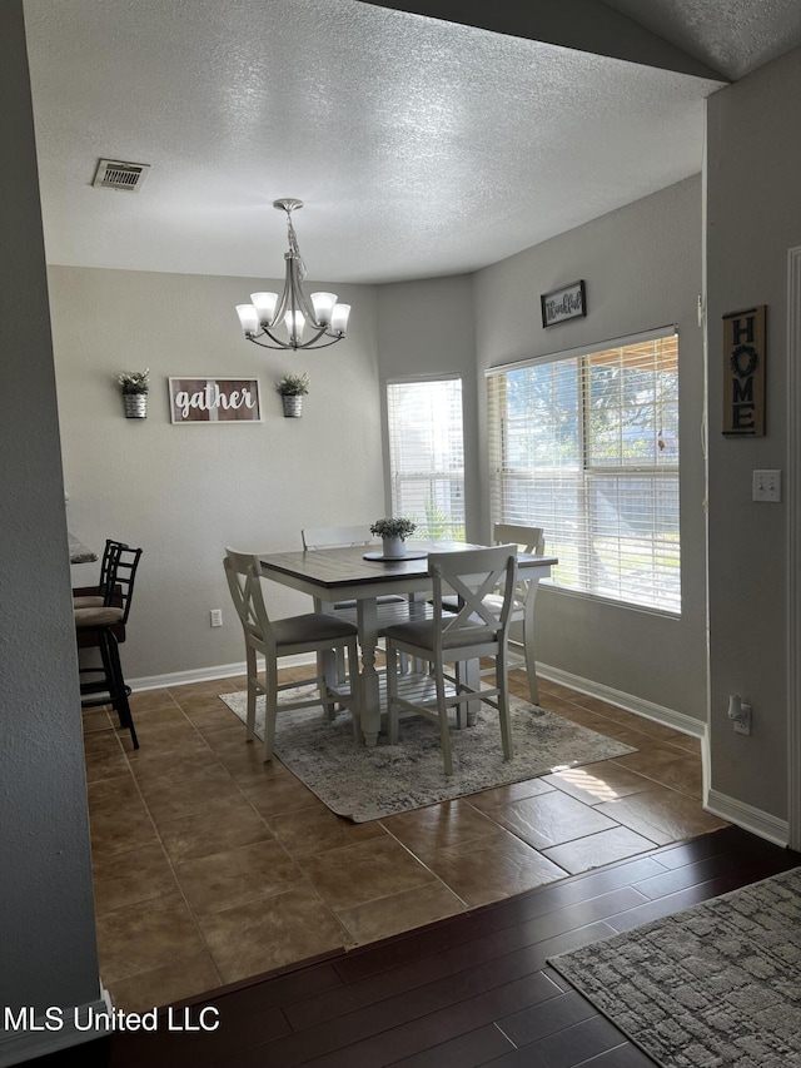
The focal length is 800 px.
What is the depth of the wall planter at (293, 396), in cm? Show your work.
Opposite edges: (292, 374), (292, 419)
Actual size ≈ 28.7 cm
Size in the image = 419 - 374 = 45 px
Depth = focal length × actual size / size in the image = 800 × 28.7 / 45 = 510.2 cm
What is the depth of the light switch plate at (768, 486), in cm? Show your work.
Opposite edges: (766, 469), (766, 503)
Actual size ≈ 11.1 cm
Size in the image = 503 - 469 = 34 px
Depth = focal length × actual size / size in the image = 800 × 11.1 / 34 = 261.2 cm
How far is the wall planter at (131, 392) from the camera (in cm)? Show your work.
Opposite edges: (134, 372), (134, 420)
Actual size ≈ 27.9 cm
Size in the image = 420 - 372 = 48 px
Depth = focal length × actual size / size in the image = 800 × 27.9 / 48 = 465.0 cm
